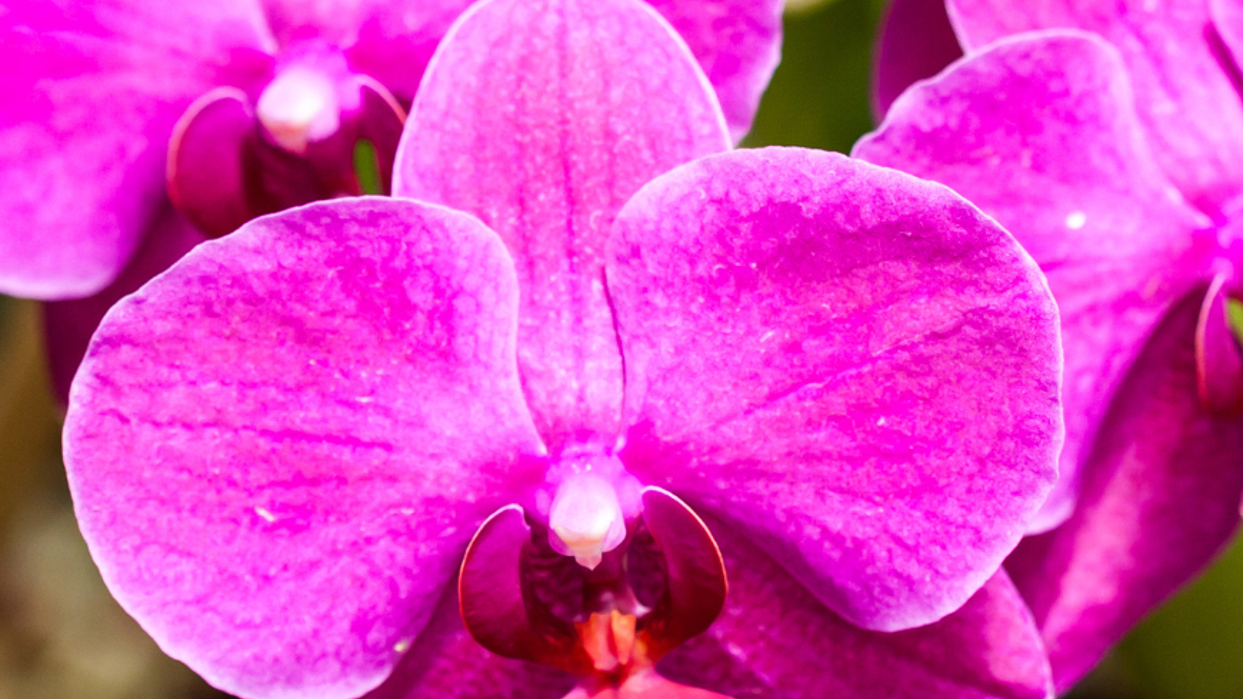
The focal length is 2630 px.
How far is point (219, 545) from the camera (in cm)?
19.2
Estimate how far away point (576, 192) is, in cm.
19.8
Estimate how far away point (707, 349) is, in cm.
19.6
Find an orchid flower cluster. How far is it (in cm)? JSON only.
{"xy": [562, 17], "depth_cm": 19.6}
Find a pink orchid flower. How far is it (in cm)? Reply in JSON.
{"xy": [576, 445], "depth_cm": 20.0}
